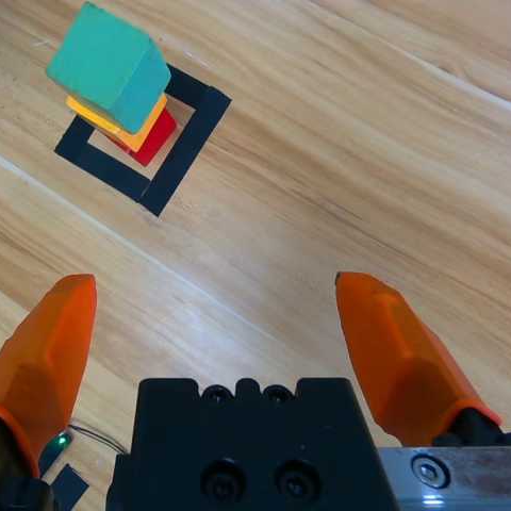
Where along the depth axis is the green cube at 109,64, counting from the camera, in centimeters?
approximately 19.5 centimeters
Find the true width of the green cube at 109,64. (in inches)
approximately 2.1 inches
